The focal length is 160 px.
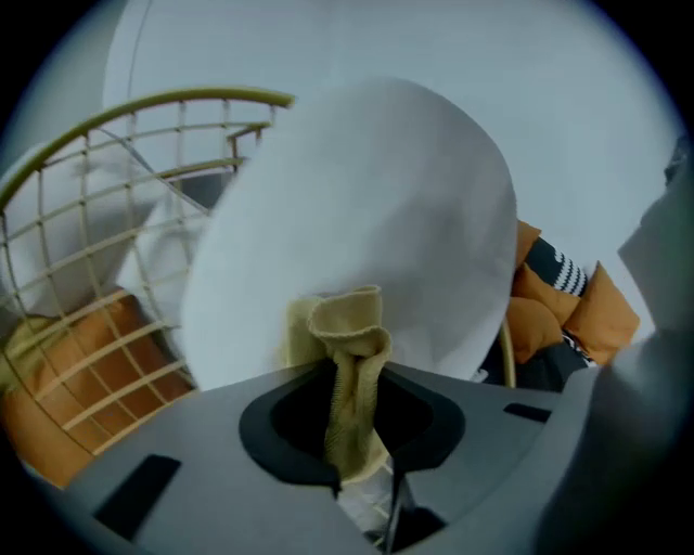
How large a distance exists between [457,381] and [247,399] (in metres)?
0.091

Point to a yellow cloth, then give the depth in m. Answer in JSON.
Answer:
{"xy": [347, 341], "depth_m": 0.094}

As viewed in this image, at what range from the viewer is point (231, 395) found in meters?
0.053

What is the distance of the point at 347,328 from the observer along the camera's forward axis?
103 mm

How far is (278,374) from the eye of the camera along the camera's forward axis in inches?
3.05

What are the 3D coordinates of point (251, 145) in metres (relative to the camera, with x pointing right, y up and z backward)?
(-0.469, 0.660, -0.604)

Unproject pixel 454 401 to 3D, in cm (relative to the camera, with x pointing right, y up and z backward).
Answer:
(4.1, -4.6, -4.6)

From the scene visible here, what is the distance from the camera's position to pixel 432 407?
4.8 cm

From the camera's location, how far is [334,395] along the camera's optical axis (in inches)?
3.52

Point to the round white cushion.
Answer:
[368,206]

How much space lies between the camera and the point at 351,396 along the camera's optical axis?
0.091 meters

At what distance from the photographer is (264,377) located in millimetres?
71

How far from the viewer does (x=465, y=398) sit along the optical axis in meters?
0.046
